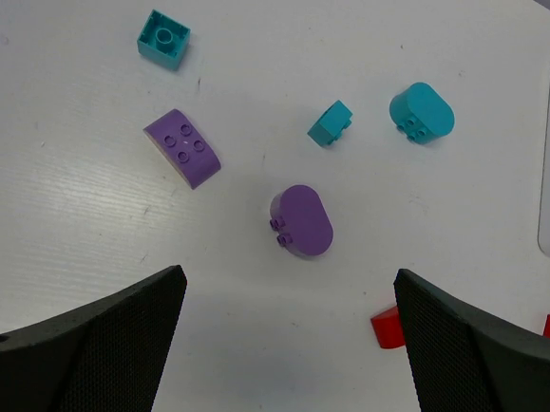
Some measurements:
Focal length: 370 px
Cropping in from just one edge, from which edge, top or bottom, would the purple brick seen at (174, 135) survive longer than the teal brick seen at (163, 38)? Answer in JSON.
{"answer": "top"}
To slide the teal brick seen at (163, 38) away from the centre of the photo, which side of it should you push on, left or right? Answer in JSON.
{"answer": "right"}
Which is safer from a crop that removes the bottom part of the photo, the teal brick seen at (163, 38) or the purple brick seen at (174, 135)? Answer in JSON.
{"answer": "the teal brick"}
